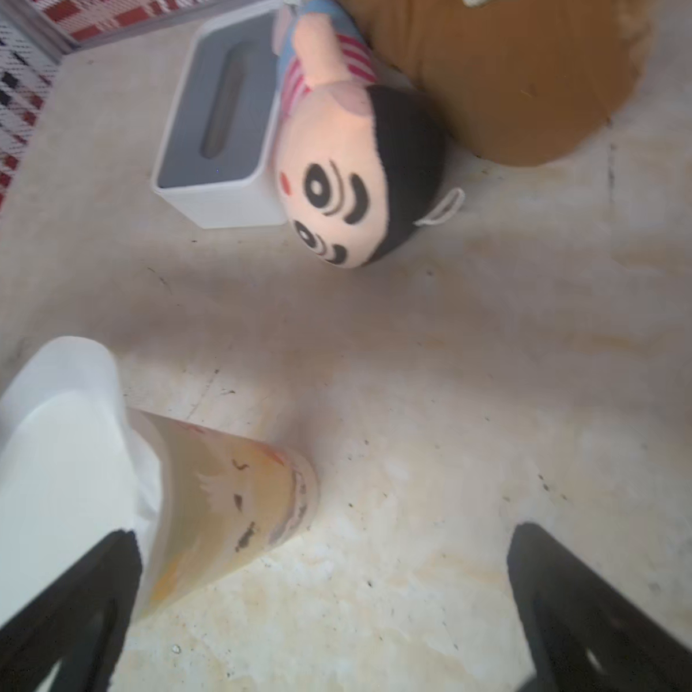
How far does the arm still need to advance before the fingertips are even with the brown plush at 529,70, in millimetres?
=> 183 mm
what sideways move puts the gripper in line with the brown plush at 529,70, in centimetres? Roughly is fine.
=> 11 cm to the right
